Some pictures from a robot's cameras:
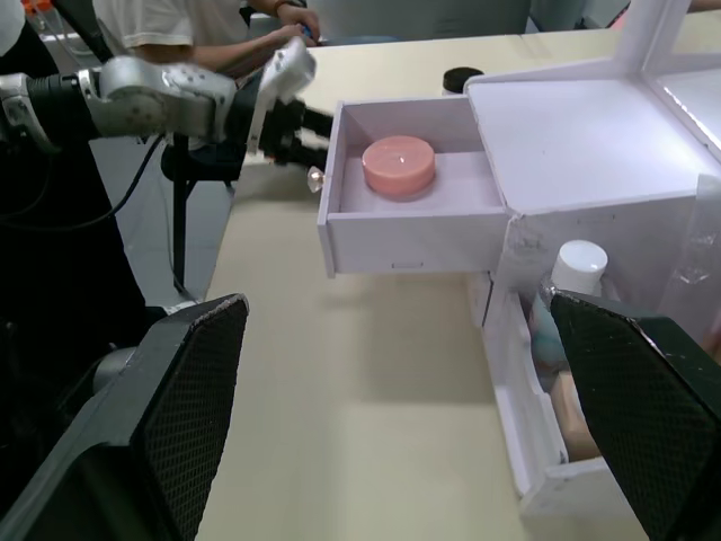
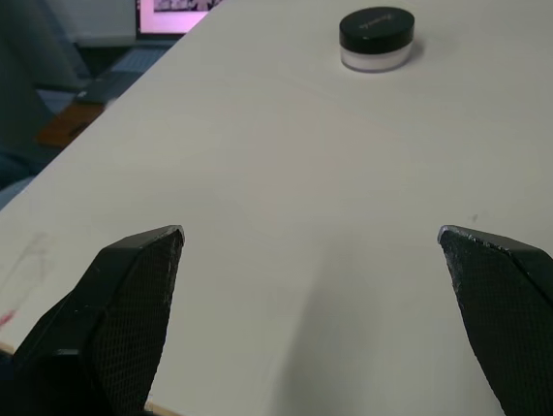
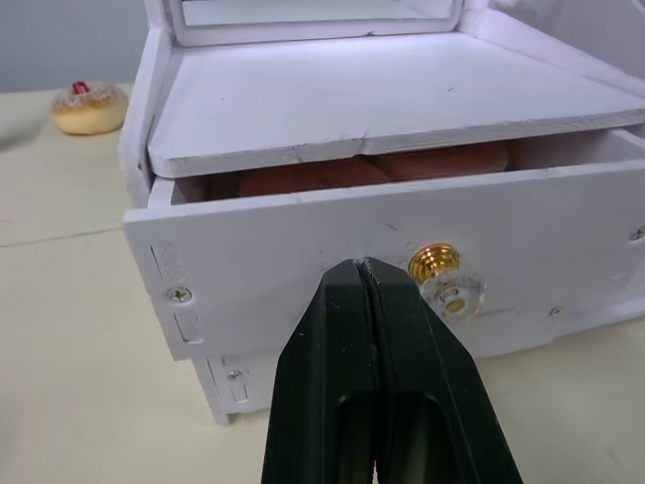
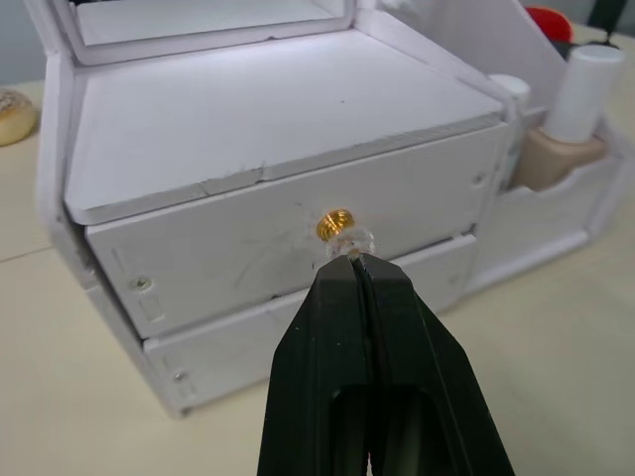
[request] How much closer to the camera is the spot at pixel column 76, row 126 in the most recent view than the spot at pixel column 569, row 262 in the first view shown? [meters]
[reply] 0.073
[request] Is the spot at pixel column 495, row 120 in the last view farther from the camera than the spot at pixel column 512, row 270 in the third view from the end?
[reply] yes
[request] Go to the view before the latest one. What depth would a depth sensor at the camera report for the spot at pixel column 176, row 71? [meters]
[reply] 0.167
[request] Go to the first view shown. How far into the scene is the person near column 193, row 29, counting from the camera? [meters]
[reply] 0.915
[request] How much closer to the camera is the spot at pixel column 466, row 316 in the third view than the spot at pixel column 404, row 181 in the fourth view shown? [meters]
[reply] 0.021
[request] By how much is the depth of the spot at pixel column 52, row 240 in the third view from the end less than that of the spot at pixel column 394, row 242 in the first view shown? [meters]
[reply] 0.042
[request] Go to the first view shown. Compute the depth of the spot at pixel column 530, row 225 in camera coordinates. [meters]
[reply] 0.235
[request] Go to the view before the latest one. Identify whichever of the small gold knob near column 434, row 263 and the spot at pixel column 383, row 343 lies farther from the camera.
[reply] small gold knob near column 434, row 263
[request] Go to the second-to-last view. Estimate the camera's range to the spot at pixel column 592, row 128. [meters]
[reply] 0.121
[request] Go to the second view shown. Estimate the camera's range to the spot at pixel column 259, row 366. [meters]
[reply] 0.146
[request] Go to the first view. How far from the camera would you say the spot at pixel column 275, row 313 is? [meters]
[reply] 0.353
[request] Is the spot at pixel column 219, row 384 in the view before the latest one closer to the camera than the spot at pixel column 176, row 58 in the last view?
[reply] yes
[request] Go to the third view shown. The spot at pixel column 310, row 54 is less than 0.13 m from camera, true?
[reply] no
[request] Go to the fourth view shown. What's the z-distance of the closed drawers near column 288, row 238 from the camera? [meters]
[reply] 0.135
